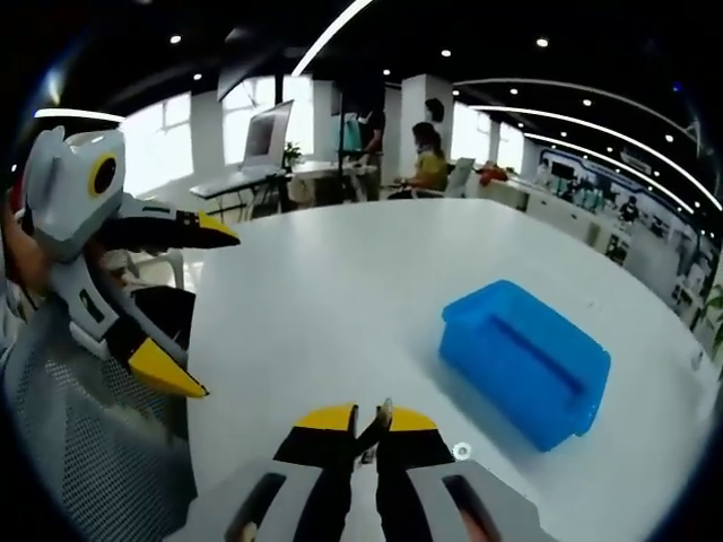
Report the depth value at the blue container at (525,361). Report lengths in cm. Just the number.
Answer: 20.6
Determine the distance from the spot at pixel (255,452) to the blue container at (525,361). Report lengths in cm. Just the number.
Answer: 26.8
Find the depth of the spot at pixel (203,428). Report lengths in cm. Just the number.
Answer: 14.1
What is the distance between the camera and the spot at pixel (172,375), in cm? Just the number.
Answer: 8.7
What's the depth of the spot at pixel (321,137) in this frame, in cm? Just the number.
Answer: 375.8
Give me the range from the camera to the spot at pixel (255,452). Report lengths in cm. Just the number.
Answer: 13.4
ok so the spot at pixel (219,115) and the spot at pixel (246,404), which one is further away from the camera in this shot
Answer: spot at pixel (219,115)
Along the viewing direction, how far away is the spot at pixel (351,305), in cm? Just the number.
Answer: 29.1
